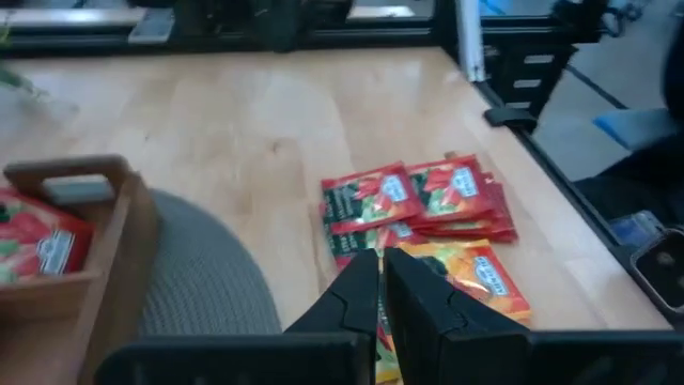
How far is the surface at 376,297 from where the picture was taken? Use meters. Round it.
about 0.07 m
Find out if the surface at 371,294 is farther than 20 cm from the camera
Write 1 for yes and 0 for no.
0
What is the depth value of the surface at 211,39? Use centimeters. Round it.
about 48 cm
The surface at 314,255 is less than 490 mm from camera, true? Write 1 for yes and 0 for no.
1
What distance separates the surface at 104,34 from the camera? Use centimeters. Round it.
about 48 cm
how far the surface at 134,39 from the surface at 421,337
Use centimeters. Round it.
about 55 cm
